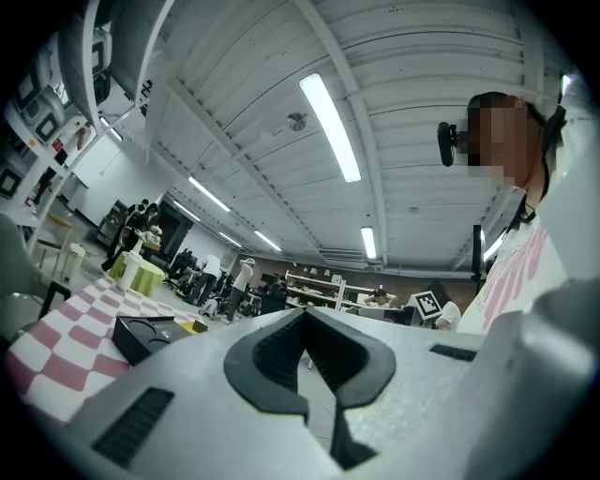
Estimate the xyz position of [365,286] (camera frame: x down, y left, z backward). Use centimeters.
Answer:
(148.5, -195.5, -401.2)

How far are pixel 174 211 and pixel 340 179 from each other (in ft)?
19.004

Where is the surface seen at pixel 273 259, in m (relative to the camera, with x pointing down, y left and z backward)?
(0.798, 1.070, -5.265)

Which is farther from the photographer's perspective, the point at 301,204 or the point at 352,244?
the point at 352,244

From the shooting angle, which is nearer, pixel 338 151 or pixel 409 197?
pixel 338 151

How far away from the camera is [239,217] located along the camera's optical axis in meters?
4.493

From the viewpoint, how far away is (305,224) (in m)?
3.716

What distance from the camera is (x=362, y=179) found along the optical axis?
6.547 feet

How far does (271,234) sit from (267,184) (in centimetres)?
258.8

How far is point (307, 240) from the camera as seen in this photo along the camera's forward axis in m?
3.987

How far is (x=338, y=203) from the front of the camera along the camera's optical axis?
263.3 cm

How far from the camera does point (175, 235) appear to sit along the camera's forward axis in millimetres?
4329

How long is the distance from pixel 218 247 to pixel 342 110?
556.2cm

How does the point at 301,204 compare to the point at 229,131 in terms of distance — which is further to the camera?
the point at 301,204

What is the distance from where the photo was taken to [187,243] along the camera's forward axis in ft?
14.031

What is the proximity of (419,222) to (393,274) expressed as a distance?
6.525 feet

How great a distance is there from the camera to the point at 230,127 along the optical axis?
1763mm
